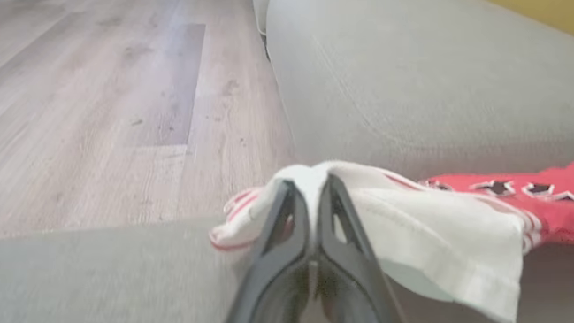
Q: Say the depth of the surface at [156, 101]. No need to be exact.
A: 1.36 meters
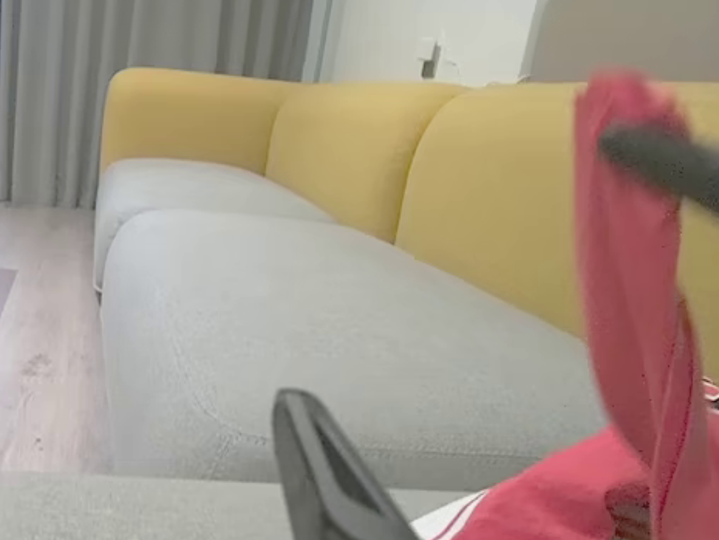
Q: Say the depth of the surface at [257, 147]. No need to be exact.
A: 2.82 meters
